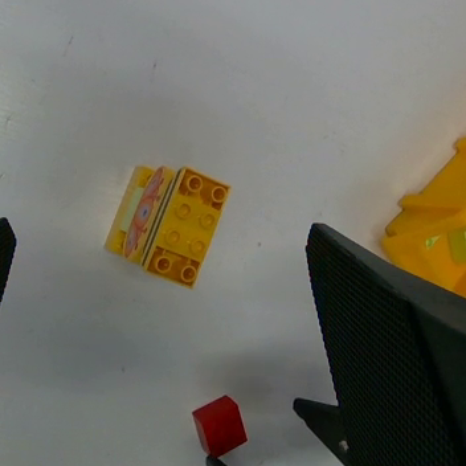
The estimated width of the red lego is 35 mm.
The distance between the lens and the red lego is 390 mm.
